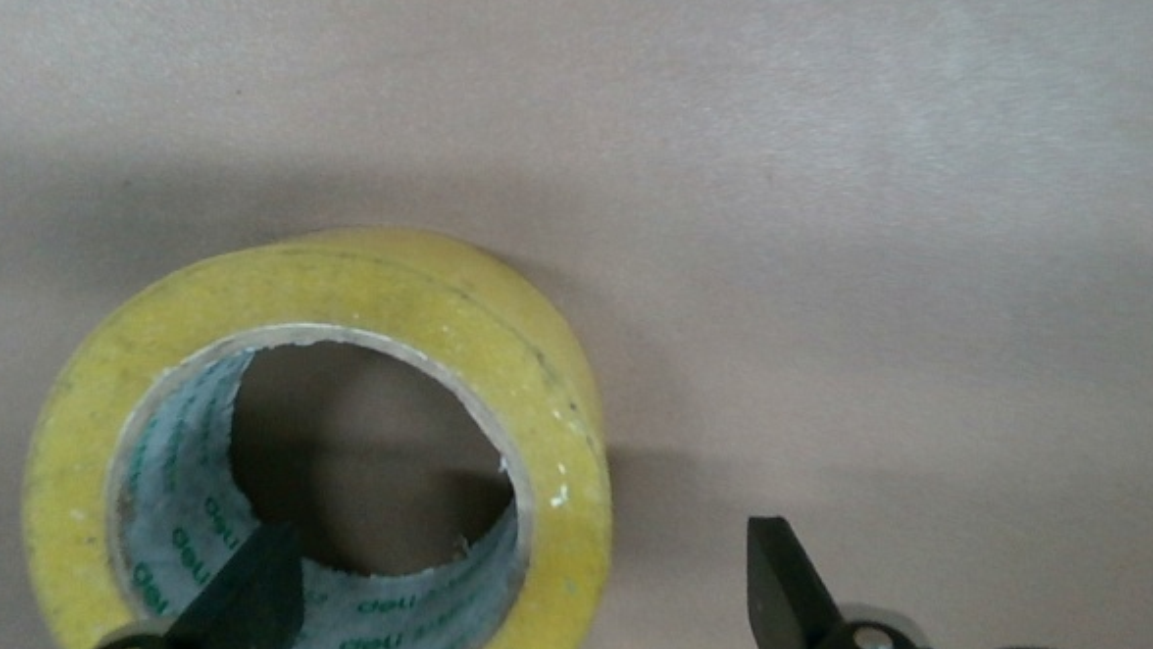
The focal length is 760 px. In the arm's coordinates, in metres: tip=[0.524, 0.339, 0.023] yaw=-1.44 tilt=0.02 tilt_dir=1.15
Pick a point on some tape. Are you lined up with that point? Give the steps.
Tape: at (136, 508)
Spot straight below the gripper: (525, 534)
Error right in the image ≈ -0.076 m
Error up in the image ≈ 0.012 m
Image right, in the arm's axes = (cos(yaw), sin(yaw)) = (cos(-1.44), sin(-1.44)) = (0.130, -0.991)
Image up, in the arm's axes = (-sin(yaw), cos(yaw)) = (0.991, 0.130)
Move = error right · image right + error up · image up = -0.076 · (0.130, -0.991) + 0.012 · (0.991, 0.130) = (0.002, 0.077) m
Goal = tip + move = (0.524, 0.339) + (0.002, 0.077) = (0.526, 0.416) m
Length of the move = √(0.002² + 0.077²) = 0.077 m
Lined up (within 0.02 m)? 0.077 ≥ 0.02, so no
